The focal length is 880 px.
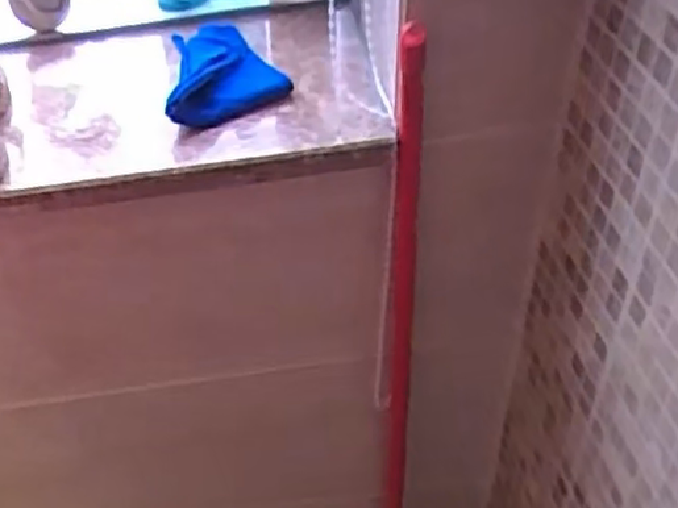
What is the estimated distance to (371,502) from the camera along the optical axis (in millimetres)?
1232

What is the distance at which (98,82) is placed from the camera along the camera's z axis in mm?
919

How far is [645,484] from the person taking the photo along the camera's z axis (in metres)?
0.776

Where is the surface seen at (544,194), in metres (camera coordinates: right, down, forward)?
(0.194, -0.057, 0.879)

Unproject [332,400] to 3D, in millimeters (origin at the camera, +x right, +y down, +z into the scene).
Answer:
(-10, 178, 1065)

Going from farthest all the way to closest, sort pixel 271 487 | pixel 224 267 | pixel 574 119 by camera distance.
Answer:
pixel 271 487 > pixel 224 267 > pixel 574 119

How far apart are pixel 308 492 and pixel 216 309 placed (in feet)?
1.273

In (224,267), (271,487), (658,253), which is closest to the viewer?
(658,253)

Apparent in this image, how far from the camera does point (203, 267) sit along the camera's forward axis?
883mm

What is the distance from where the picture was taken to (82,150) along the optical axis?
0.802 meters

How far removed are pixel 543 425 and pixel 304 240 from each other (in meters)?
0.338

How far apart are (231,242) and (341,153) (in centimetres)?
15.2

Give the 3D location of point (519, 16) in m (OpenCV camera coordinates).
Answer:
(0.145, -0.195, 0.755)

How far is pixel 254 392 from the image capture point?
1.024 m

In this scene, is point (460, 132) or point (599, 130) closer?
point (599, 130)

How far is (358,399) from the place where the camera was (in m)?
1.061

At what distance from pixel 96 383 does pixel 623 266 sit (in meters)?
0.566

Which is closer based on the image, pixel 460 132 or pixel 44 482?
pixel 460 132

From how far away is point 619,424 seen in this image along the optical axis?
0.801 m

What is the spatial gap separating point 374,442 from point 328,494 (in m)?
0.121

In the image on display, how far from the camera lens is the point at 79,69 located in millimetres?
917

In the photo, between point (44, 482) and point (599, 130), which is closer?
point (599, 130)

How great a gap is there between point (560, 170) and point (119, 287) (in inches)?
17.36
